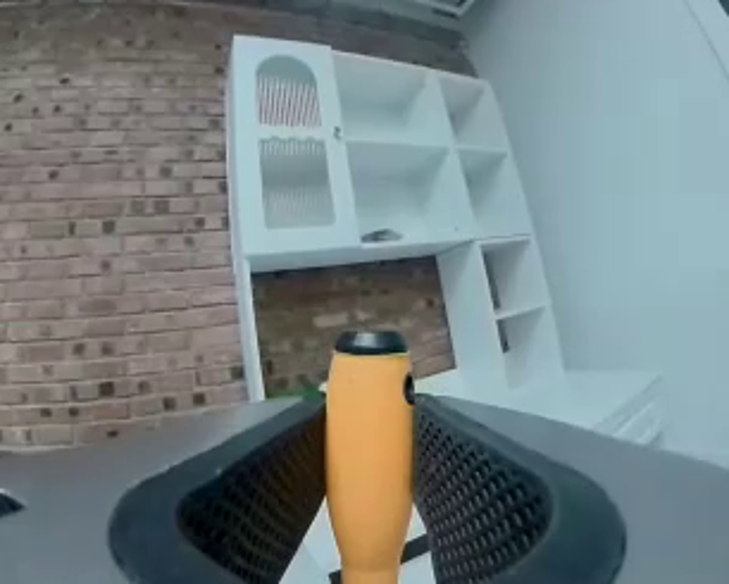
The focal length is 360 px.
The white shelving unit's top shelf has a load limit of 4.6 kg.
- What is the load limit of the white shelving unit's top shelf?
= 4.6 kg
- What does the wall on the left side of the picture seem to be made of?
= It seems to be made of bricks, or a covering that looks like brick.
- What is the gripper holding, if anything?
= An orange handle with a black end
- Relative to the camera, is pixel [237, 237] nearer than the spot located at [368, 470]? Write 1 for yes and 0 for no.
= 0
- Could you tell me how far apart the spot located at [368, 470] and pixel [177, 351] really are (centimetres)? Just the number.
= 104.3
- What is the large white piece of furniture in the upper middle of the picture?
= It is a white shelving unit with open compartments and a cabinet door.
